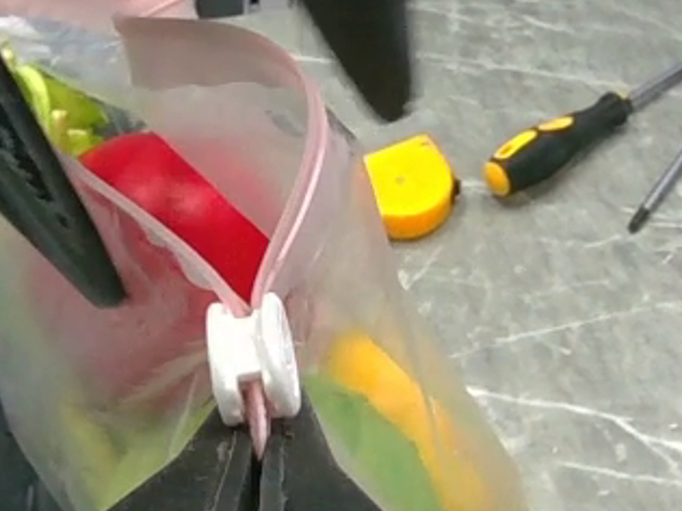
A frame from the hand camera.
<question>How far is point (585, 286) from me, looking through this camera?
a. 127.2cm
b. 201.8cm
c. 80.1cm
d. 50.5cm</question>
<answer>d</answer>
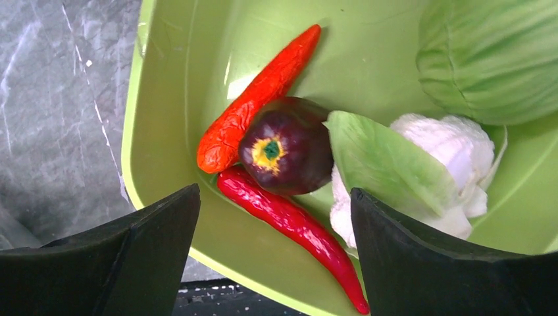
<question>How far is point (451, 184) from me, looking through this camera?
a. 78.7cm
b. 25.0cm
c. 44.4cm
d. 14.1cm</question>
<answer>d</answer>
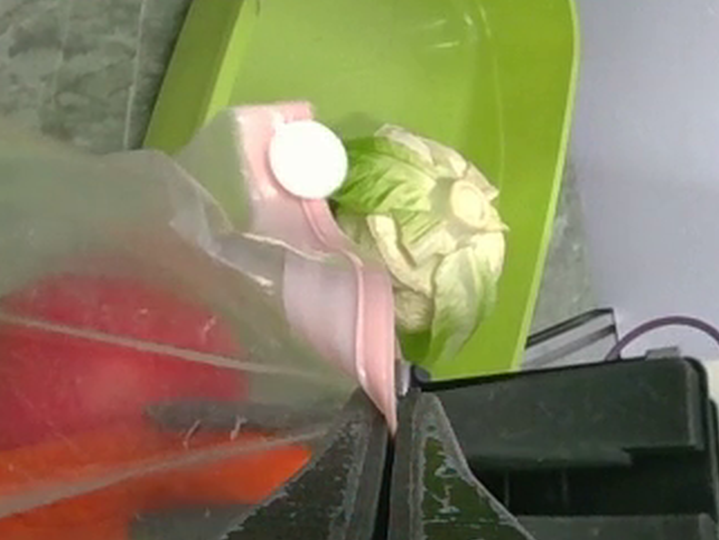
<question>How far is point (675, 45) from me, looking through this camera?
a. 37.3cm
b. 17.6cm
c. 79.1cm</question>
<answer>c</answer>
